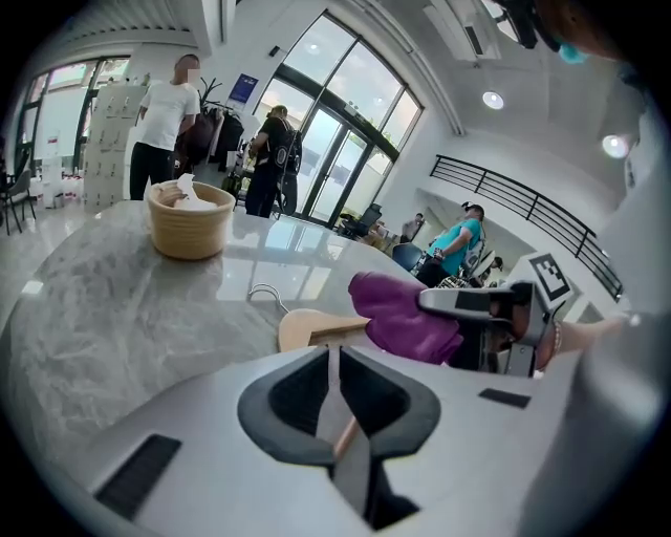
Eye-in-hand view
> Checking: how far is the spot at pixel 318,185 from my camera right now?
328.1 centimetres
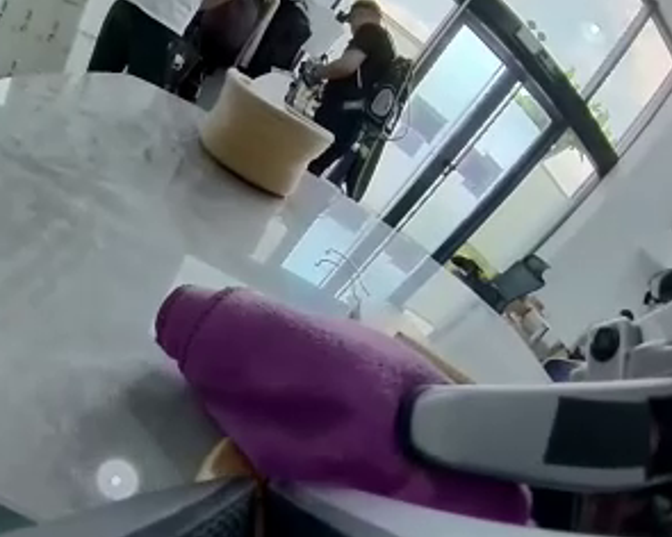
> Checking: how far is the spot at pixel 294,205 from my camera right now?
43.5 centimetres
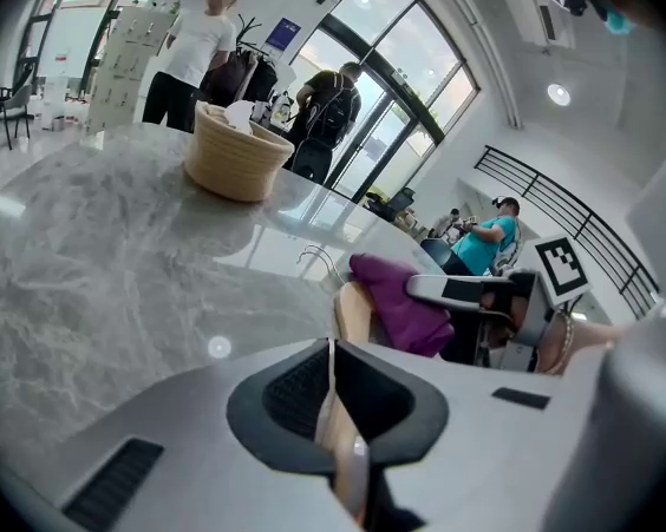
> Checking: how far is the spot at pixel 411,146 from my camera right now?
327.0 centimetres
